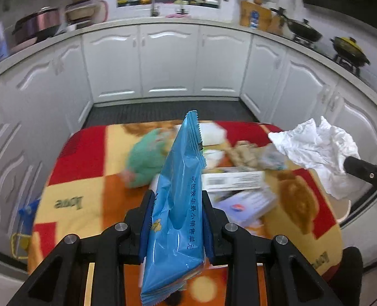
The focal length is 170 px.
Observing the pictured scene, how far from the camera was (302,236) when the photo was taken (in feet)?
0.715

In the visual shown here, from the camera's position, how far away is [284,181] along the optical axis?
0.986 ft

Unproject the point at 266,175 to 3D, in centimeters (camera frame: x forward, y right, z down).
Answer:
(30.9, 15.3, 4.2)

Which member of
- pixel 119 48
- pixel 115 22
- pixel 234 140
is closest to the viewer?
pixel 234 140

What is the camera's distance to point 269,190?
0.261 meters

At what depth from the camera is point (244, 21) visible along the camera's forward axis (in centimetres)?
117.7

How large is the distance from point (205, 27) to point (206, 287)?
1431 mm

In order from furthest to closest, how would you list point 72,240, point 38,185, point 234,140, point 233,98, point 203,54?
point 233,98
point 203,54
point 38,185
point 234,140
point 72,240

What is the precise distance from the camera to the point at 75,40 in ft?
2.586

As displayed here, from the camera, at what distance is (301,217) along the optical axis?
24.5 centimetres

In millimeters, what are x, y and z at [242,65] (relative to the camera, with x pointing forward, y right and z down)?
(1319, 491, -779)

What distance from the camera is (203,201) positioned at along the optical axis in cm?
10.2

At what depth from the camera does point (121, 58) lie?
1096 millimetres

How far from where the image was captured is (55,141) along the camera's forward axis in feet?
2.245

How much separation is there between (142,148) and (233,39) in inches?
52.95

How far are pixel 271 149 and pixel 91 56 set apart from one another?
136.8 centimetres

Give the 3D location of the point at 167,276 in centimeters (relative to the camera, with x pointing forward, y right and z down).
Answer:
(6.7, -0.9, 6.1)

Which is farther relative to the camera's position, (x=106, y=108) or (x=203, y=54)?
(x=106, y=108)

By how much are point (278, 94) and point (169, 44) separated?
2.857ft

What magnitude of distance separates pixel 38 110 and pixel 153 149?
27.23 inches

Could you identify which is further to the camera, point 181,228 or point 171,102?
point 171,102

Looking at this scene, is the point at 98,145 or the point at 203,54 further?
the point at 203,54

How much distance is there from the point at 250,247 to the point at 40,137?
853mm
